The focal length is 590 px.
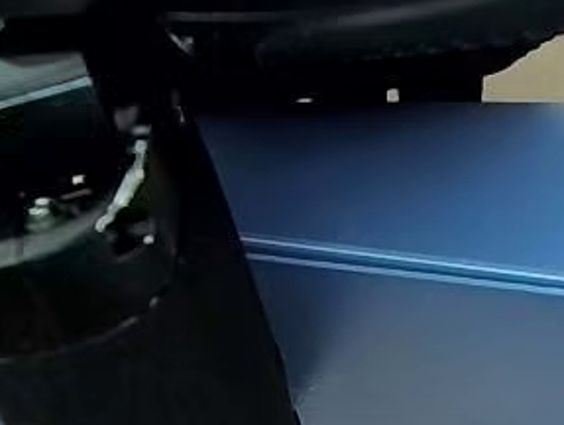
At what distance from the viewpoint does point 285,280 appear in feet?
0.264

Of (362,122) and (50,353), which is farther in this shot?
(362,122)

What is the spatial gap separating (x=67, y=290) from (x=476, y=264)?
0.053 metres

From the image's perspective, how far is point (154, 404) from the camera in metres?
0.065

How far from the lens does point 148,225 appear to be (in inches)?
2.32

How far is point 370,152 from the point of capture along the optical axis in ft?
0.301

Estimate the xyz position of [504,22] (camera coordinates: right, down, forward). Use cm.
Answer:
(2.2, -1.9, 6.1)

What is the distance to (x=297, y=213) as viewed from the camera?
0.084 meters

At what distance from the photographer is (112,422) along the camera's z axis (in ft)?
0.208

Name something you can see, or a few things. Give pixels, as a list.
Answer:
- blue folder (551,331)

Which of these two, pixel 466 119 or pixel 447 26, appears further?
pixel 466 119

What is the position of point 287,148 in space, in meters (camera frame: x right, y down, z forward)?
(0.001, -0.010, 0.091)

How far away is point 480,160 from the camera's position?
9.0 centimetres

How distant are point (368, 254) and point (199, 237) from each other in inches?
1.06

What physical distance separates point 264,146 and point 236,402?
0.039 meters

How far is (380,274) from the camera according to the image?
8.0cm
